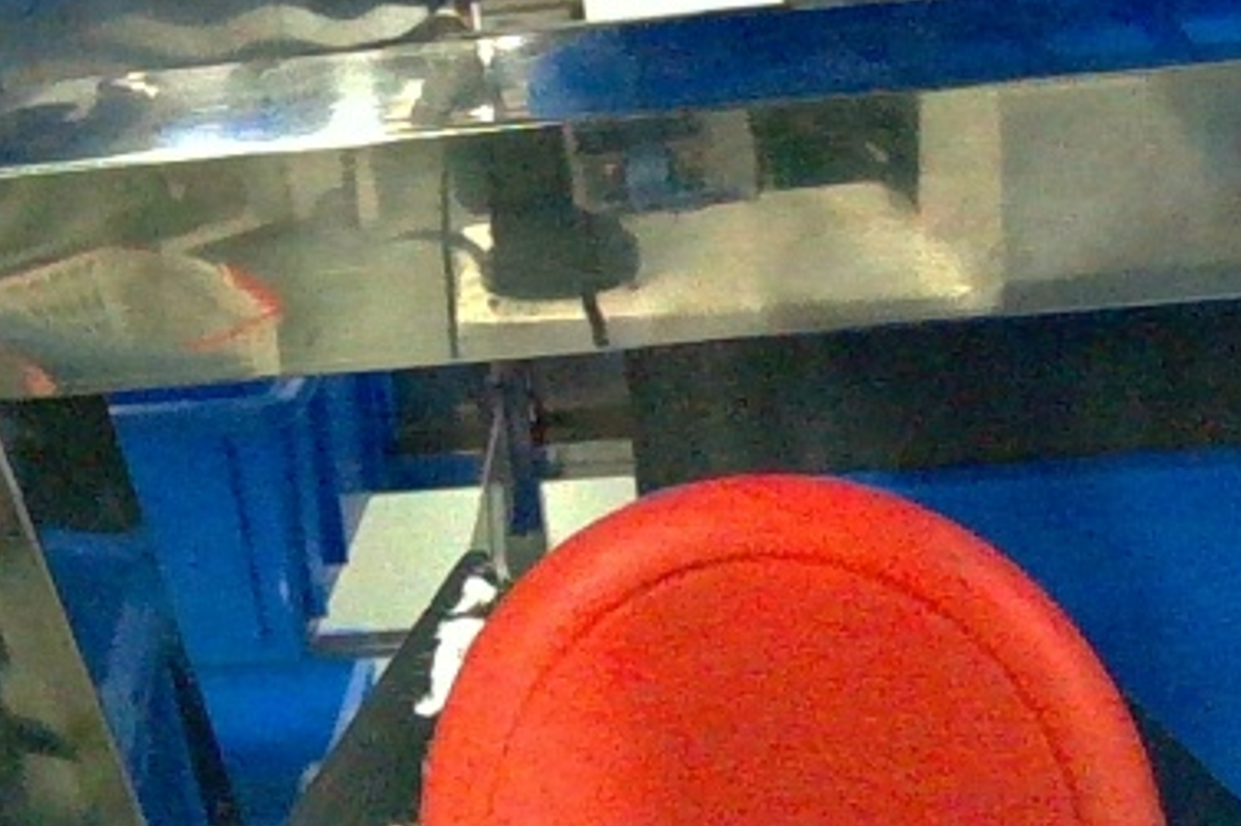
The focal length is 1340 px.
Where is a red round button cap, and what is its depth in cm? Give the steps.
Pixel: (785, 778)
Endpoints: (429, 766), (1147, 766)
Size in pixels = 1147 - 429 = 718 px
Actual size ~ 3.6 cm
Distance from the camera = focal length * actual size / size in pixels = 1340 * 3.6 / 718 = 6.7 cm
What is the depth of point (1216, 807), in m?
0.07
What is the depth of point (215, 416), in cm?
71.3
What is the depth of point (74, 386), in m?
0.20
